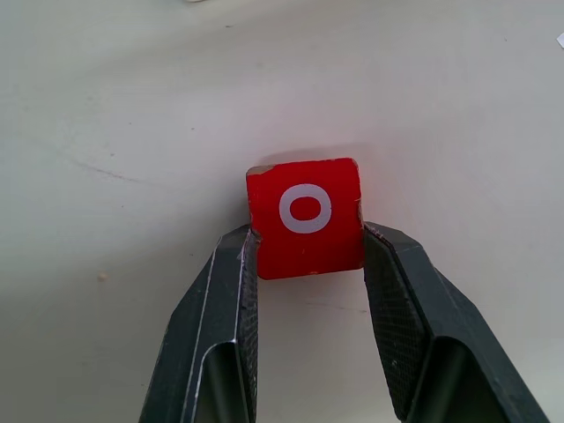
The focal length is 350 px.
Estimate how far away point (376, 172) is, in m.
0.112
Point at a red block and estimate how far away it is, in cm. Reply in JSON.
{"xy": [304, 203], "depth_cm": 9.6}
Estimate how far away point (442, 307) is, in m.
0.063
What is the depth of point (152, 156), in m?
0.108
